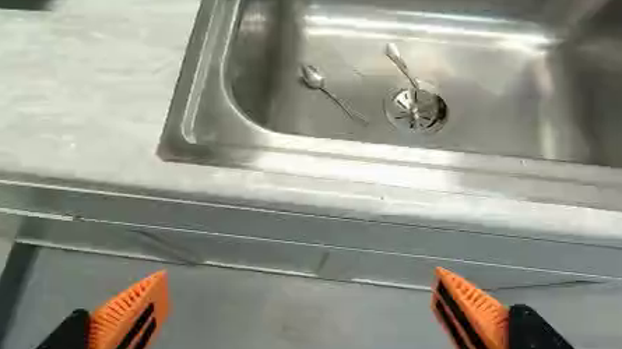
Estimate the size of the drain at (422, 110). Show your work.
True size ≈ 10.4 cm
Edge pixels: (385, 110), (446, 110)
Size in pixels = 446 - 385 = 61 px
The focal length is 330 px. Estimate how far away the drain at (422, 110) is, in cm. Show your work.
Depth = focal length × true size / size in pixels = 330 × 10.4 / 61 = 56.3 cm
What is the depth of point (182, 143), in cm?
33.7
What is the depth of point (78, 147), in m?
0.34
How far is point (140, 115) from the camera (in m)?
0.35
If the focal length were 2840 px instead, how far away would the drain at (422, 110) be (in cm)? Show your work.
Depth = focal length × true size / size in pixels = 2840 × 10.4 / 61 = 484.2 cm
